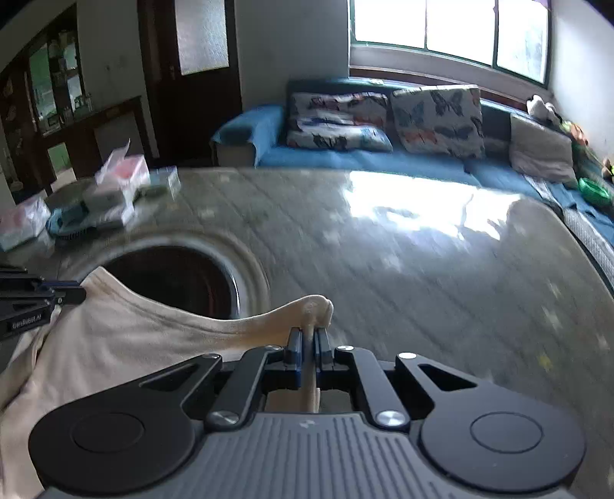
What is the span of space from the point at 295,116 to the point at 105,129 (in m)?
1.85

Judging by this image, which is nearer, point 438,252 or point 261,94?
point 438,252

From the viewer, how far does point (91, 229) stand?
0.35 meters

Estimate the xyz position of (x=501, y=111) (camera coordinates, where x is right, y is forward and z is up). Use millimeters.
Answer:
(1351, 1416, 1081)

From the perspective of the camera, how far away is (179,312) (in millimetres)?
213

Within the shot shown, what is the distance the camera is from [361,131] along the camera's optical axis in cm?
148.1

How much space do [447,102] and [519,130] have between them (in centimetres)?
59.6

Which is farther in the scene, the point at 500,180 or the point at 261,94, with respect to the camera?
the point at 261,94

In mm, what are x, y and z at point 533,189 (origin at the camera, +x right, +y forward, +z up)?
(1327, 1233, 459)

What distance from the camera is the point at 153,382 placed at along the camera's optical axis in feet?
0.22

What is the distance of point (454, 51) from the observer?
1800 mm

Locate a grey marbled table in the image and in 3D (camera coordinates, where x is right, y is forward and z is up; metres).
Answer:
[422,269], at (0.120, 0.281, -0.002)

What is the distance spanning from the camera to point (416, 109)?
1490 mm

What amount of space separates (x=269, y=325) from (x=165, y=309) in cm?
9.7

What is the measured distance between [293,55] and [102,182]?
1809 millimetres

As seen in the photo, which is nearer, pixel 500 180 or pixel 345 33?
pixel 500 180

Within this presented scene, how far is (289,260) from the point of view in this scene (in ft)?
0.97

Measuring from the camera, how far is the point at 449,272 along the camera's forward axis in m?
0.28
